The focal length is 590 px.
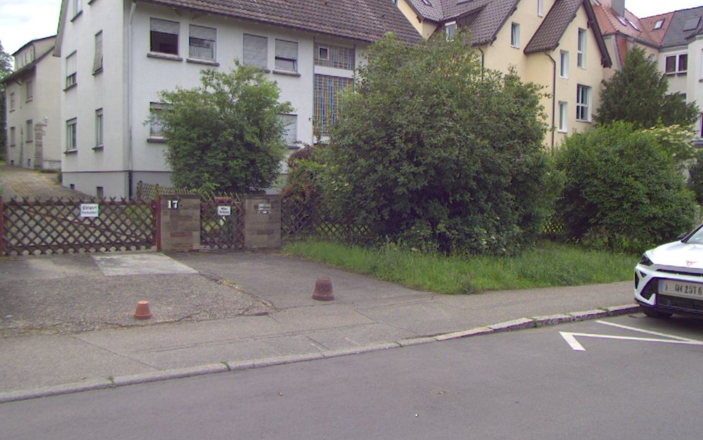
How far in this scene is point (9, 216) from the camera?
29.5 feet

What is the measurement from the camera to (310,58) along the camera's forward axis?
78.0 feet

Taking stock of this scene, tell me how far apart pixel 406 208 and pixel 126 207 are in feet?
18.4

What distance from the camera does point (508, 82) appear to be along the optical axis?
40.5 feet

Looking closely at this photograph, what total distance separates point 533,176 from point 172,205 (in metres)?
8.27

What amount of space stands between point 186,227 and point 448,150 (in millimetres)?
5451

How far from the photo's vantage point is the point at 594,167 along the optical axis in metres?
15.6

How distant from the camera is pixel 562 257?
32.7 ft

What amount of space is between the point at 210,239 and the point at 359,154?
14.7 feet

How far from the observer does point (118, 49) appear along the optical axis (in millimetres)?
19558

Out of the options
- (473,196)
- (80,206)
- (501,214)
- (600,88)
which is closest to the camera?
(80,206)

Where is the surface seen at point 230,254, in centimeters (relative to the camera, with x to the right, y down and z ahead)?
(-157, 42, 753)

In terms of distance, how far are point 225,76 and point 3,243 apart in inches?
481

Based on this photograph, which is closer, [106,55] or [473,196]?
[473,196]

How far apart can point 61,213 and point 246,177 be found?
4.12 metres

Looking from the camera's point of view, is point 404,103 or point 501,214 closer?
point 404,103

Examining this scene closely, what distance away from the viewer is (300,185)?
14594 millimetres

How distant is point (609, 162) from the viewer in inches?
606

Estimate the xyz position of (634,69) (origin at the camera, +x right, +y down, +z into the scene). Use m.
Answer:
(16.24, -8.37, 34.72)

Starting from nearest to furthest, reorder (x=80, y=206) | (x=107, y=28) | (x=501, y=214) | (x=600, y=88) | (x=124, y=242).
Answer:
(x=124, y=242), (x=80, y=206), (x=501, y=214), (x=107, y=28), (x=600, y=88)

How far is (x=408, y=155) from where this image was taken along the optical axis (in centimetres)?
1154

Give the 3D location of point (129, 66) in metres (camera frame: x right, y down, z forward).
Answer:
(-7.51, -4.98, 19.35)

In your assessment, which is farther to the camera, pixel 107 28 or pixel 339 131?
pixel 107 28
